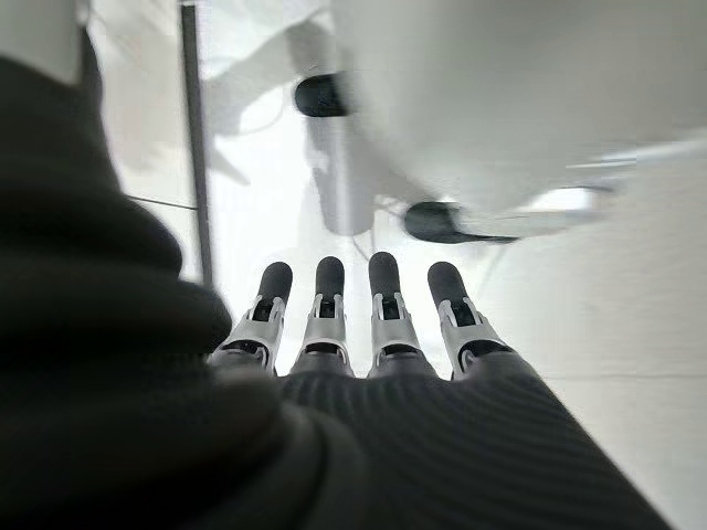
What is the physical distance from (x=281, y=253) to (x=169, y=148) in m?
0.234

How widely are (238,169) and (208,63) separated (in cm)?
19.3

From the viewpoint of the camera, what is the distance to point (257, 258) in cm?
59.1

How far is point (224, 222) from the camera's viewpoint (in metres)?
0.594

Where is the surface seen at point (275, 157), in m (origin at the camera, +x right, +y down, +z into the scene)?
(-0.085, -0.195, 0.577)

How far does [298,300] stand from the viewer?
586 millimetres

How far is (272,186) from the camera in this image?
1.906 feet

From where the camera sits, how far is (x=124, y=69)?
0.399 metres

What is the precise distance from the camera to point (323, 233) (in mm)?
572

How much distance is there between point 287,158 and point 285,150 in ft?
0.046

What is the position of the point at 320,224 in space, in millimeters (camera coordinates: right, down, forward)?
(-5, -76, 572)

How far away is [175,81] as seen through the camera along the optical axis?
48.1 centimetres

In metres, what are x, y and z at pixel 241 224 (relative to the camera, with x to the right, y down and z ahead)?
(-0.149, -0.078, 0.591)

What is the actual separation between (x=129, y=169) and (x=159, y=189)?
0.050 meters

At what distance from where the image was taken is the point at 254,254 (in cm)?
59.1

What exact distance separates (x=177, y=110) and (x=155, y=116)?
50 millimetres

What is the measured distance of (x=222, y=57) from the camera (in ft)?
1.896

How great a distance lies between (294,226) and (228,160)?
6.65 inches
